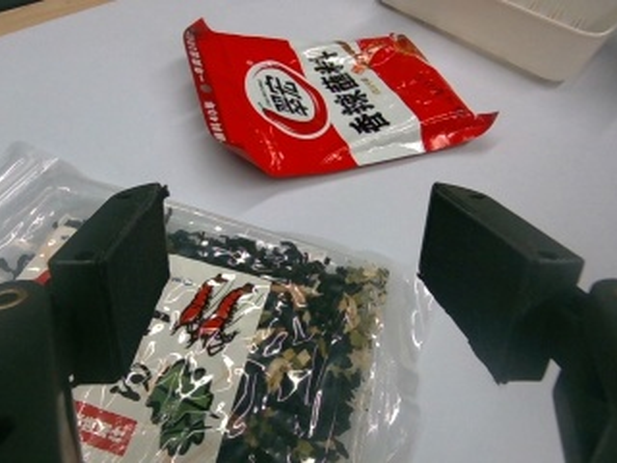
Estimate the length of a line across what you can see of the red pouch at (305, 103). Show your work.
Real span ≈ 22.3 cm
Edge pixels: (200, 95), (494, 118)
Apparent span = √((494 − 200)² + (118 − 95)²) = 295 px
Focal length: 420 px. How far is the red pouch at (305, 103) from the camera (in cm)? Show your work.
Depth = focal length × real span / apparent span = 420 × 22.3 / 295 = 31.7 cm
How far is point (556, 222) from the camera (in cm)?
28.6
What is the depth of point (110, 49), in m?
0.359
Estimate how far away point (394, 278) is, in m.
0.244
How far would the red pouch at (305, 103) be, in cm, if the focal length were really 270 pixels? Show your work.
Depth = focal length × real span / apparent span = 270 × 22.3 / 295 = 20.4 cm
